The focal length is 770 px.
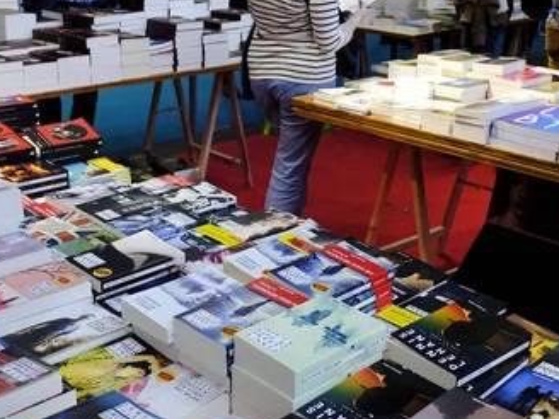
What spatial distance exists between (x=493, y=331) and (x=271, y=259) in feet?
1.69

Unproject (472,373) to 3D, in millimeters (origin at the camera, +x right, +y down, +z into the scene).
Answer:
(346, 294, 1409)

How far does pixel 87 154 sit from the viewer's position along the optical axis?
257 centimetres

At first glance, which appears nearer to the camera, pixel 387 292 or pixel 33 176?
pixel 387 292

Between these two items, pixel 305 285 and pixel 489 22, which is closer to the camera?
pixel 305 285

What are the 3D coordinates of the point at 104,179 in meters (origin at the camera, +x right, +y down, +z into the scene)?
(-0.56, -0.09, 2.42)

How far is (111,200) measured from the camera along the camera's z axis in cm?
219

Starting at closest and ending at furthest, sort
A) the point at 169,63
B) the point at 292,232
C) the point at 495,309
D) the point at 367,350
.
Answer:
the point at 367,350
the point at 495,309
the point at 292,232
the point at 169,63

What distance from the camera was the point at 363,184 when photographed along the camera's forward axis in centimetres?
469

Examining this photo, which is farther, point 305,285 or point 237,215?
point 237,215

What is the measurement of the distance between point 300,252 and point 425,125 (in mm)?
1090

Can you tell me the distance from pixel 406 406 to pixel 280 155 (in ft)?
6.91

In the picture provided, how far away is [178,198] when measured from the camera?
223 cm

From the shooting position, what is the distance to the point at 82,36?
3602 millimetres

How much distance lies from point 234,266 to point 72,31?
7.78ft

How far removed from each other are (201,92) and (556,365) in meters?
5.77

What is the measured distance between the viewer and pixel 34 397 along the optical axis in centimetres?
129

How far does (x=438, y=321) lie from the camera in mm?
1565

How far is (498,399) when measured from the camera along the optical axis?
4.56 ft

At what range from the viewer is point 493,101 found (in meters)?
2.78

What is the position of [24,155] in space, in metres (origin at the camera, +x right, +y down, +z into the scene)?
(-0.81, -0.17, 2.39)

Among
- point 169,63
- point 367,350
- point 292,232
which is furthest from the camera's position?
point 169,63

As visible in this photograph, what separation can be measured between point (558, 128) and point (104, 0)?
112 inches
